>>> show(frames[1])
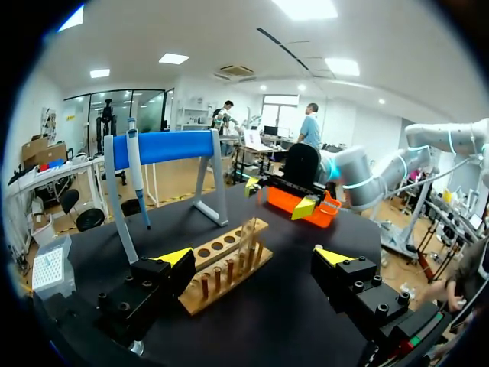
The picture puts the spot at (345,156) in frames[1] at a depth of 39.3 cm.
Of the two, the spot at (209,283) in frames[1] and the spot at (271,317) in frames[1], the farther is the spot at (209,283) in frames[1].
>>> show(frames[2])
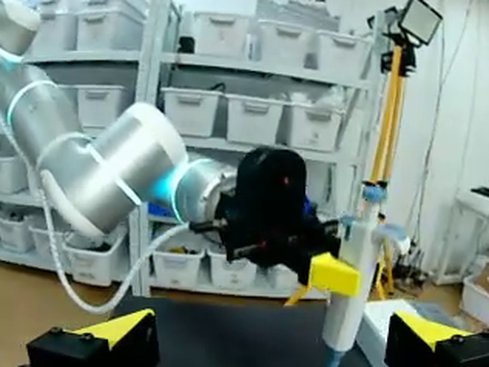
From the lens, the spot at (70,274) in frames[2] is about 184.5 cm away.
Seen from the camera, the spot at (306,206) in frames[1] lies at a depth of 22.8 cm.
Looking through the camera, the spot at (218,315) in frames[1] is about 22.1 cm away.
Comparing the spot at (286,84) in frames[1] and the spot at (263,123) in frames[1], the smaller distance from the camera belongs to the spot at (286,84) in frames[1].
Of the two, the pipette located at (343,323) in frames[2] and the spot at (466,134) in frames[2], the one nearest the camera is the pipette located at (343,323) in frames[2].
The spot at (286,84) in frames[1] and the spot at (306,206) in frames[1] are 495.6 cm apart.
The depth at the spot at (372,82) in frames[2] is 161.7 cm.
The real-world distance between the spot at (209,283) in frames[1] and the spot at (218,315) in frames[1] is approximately 6.9 cm.
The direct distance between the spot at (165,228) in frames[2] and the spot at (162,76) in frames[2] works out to 93.0 cm.
